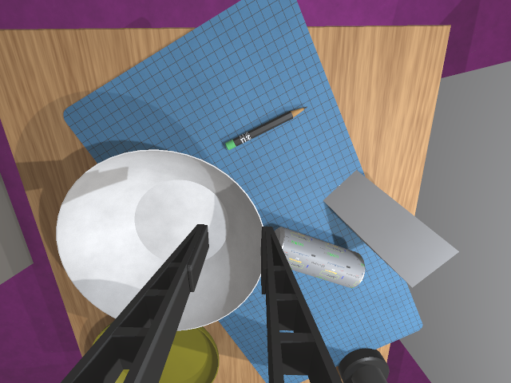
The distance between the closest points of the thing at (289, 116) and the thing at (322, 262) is 12.9 cm.
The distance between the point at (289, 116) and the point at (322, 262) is 19.7 cm.
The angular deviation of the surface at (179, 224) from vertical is 90 deg.
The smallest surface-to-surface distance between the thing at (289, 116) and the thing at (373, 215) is 11.5 cm.
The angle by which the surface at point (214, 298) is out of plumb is 29 deg.
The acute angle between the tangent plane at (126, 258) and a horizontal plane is 49 deg.
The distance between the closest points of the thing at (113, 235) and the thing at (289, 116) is 4.2 cm.
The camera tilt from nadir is 17 deg.
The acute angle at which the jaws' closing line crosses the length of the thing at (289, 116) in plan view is 27 deg.
